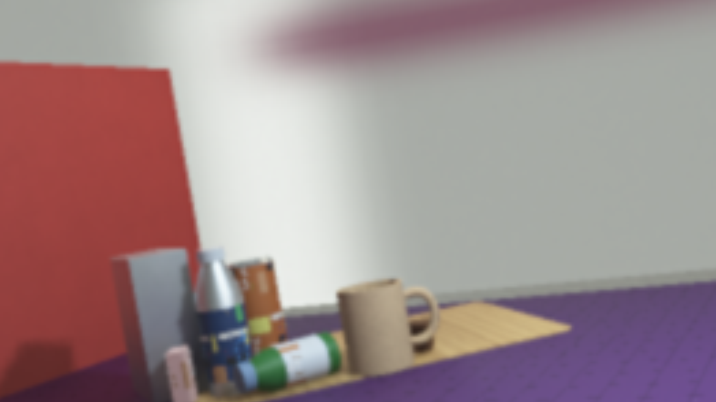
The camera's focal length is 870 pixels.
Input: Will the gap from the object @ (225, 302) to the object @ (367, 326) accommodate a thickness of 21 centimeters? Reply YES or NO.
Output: NO.
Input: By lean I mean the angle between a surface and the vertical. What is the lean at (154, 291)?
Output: 0°.
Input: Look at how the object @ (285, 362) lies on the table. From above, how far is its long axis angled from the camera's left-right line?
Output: 32°.
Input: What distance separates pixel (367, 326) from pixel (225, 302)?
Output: 15 centimeters.
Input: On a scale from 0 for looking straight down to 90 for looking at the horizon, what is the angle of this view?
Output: 88°.
